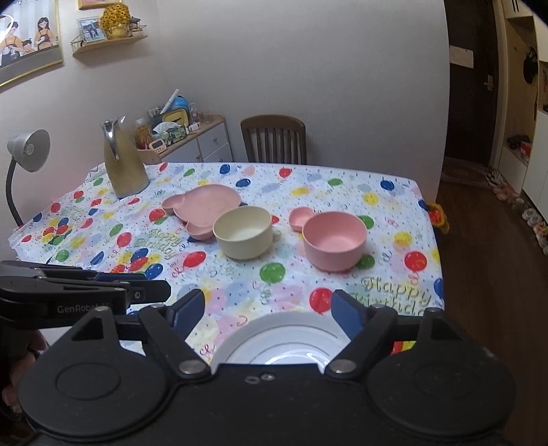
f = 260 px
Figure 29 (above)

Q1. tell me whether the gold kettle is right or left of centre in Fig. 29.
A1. Left

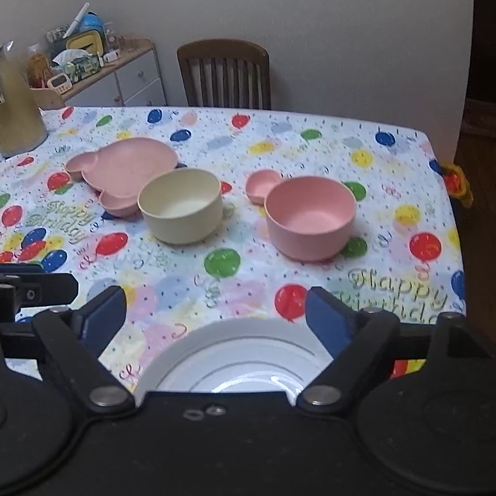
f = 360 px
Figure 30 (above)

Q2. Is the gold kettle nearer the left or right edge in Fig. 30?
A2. Left

